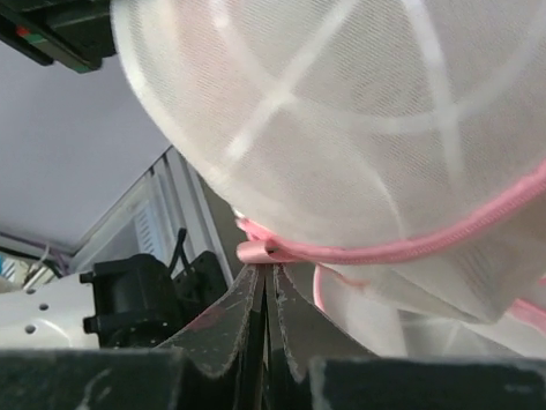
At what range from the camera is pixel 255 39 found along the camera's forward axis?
11.4 centimetres

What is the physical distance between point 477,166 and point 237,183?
6.4 centimetres

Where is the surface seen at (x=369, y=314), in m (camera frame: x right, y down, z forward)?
(0.073, 0.082, 0.338)

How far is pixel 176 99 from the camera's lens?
124mm

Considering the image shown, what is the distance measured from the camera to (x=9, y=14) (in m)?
0.128

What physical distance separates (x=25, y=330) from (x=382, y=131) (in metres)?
0.331

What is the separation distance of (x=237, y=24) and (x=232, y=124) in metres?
0.025

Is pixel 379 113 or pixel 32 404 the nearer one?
pixel 32 404

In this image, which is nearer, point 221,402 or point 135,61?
point 221,402

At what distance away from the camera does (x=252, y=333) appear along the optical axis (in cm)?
8.5

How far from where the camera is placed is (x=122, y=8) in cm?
12.4

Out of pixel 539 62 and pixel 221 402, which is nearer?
pixel 221 402

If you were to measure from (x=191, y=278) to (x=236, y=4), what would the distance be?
1.418 ft

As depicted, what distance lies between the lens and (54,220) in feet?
2.280

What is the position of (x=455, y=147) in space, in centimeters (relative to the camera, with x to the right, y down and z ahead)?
(4.6, -1.5, 11.4)

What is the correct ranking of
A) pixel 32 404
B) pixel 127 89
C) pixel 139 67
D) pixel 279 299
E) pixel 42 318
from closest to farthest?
1. pixel 32 404
2. pixel 279 299
3. pixel 139 67
4. pixel 42 318
5. pixel 127 89

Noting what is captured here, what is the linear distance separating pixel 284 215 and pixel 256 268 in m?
0.017

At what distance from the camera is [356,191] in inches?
4.74

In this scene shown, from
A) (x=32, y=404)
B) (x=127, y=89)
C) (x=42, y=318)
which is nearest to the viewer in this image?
(x=32, y=404)

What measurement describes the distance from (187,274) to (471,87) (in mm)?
449

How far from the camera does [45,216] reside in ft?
2.242

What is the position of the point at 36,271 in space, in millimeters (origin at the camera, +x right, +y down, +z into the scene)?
(-403, 114, 770)

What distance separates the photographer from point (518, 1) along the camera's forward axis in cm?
10.7
